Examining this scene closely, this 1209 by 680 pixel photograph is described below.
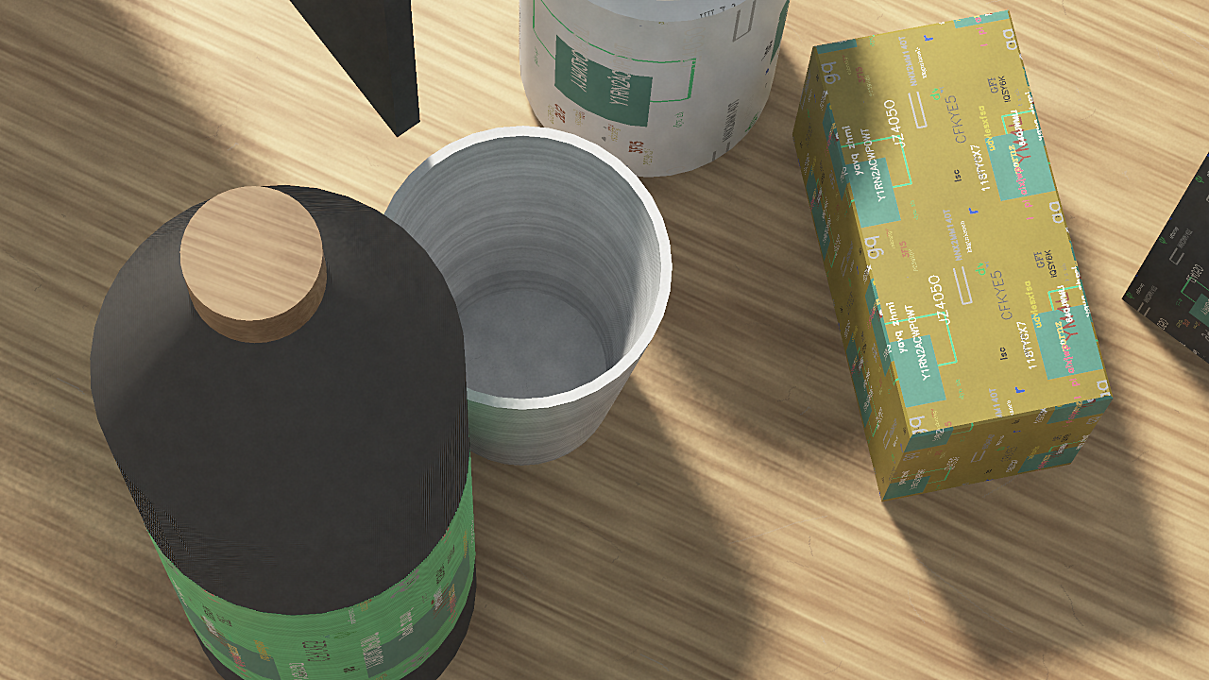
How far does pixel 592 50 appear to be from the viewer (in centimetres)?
91.2

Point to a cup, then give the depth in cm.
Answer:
[540,280], 98.0 cm

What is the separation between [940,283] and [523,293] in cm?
14.2

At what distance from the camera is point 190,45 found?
39.92 inches

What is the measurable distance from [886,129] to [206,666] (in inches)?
10.25

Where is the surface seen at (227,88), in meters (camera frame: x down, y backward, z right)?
(-0.081, -1.010, -0.121)

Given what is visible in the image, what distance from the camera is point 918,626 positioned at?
964 millimetres

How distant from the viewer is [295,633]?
0.82m

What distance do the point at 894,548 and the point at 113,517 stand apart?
9.45 inches

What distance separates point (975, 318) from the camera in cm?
91.5

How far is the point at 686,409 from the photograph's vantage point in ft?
3.22

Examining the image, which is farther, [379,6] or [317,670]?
[317,670]

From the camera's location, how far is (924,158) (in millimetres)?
929

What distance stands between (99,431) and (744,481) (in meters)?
0.20

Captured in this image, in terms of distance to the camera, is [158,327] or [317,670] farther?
[317,670]

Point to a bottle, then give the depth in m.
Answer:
(296, 434), 0.704 m

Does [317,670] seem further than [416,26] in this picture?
No

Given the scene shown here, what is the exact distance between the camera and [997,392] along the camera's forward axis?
908mm

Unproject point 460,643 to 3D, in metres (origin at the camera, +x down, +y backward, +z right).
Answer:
(0.092, -0.956, -0.044)
